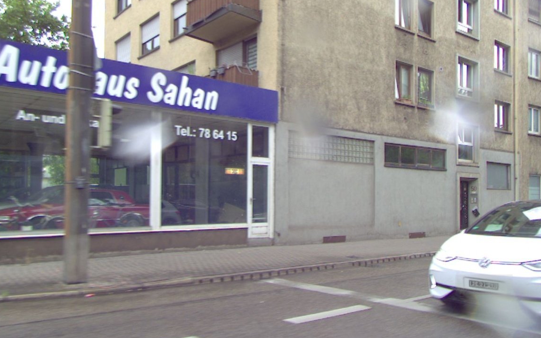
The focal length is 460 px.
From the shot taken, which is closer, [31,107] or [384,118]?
[31,107]

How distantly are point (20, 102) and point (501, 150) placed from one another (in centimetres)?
2163

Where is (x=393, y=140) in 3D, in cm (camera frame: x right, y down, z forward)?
(458, -101, 1800)

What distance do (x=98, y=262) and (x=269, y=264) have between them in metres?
3.76

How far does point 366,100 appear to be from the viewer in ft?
56.1

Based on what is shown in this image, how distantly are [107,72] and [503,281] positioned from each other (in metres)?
8.80

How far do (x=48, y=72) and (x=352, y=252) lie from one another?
28.5 ft

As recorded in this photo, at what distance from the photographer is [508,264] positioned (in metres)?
5.92

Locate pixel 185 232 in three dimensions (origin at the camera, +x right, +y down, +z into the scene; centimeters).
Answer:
(-222, 160, 1188)

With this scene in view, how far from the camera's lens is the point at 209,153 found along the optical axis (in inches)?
664

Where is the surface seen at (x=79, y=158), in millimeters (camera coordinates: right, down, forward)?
(-3325, -180, 7832)

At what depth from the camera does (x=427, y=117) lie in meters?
19.5

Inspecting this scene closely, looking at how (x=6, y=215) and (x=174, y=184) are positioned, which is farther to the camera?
(x=174, y=184)

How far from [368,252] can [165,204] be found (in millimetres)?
9558

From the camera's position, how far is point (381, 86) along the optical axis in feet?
58.0

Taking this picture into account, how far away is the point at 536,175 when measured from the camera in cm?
2617

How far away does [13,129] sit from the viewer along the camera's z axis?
14920 millimetres

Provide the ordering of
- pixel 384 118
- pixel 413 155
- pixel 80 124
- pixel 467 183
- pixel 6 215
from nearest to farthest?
pixel 80 124
pixel 6 215
pixel 384 118
pixel 413 155
pixel 467 183

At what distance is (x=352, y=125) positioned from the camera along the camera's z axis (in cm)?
1649

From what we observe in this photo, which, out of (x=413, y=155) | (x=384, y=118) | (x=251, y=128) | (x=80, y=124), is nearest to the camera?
(x=80, y=124)

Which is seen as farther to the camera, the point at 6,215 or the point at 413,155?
the point at 413,155

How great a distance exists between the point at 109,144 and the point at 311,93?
829cm

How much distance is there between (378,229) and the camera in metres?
17.2
